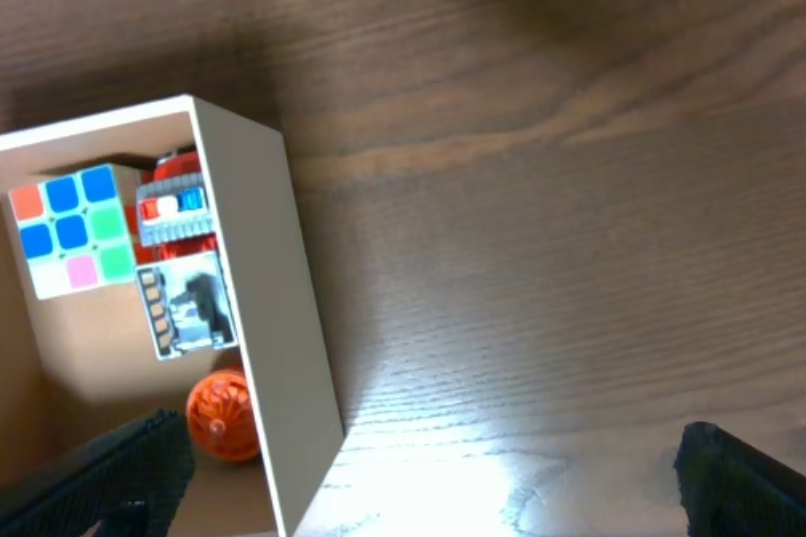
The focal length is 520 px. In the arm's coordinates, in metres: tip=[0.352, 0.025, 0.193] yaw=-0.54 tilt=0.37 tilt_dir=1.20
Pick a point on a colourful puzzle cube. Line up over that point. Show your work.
Colourful puzzle cube: pixel (69, 210)
Going straight down, the gripper lands at: (455, 306)
Error right in the image: about -0.187 m
Error up in the image: about 0.053 m
Image right, in the arm's axes = (cos(yaw), sin(yaw)) = (cos(-0.54), sin(-0.54)) = (0.858, -0.514)
Image up, in the arm's axes = (-sin(yaw), cos(yaw)) = (0.514, 0.858)
Move = error right * image right + error up * image up = -0.187 * (0.858, -0.514) + 0.053 * (0.514, 0.858) = (-0.133, 0.142) m
New position = tip + move = (0.352, 0.025) + (-0.133, 0.142) = (0.219, 0.167) m
Distance to move = sqrt((-0.133)^2 + 0.142^2) = 0.195 m
Lined up already (within 0.02 m)? 0.195 >= 0.02, so no
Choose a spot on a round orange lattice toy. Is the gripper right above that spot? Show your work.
Round orange lattice toy: pixel (218, 407)
Going straight down, the gripper lands at: (455, 306)
Error right in the image: about -0.127 m
Error up in the image: about -0.053 m
Image right, in the arm's axes = (cos(yaw), sin(yaw)) = (cos(-0.54), sin(-0.54)) = (0.858, -0.514)
Image up, in the arm's axes = (-sin(yaw), cos(yaw)) = (0.514, 0.858)
Move = error right * image right + error up * image up = -0.127 * (0.858, -0.514) + (-0.053) * (0.514, 0.858) = (-0.136, 0.020) m
New position = tip + move = (0.352, 0.025) + (-0.136, 0.020) = (0.216, 0.045) m
Distance to move = sqrt((-0.136)^2 + 0.020^2) = 0.137 m
Lined up (within 0.02 m)? 0.137 >= 0.02, so no
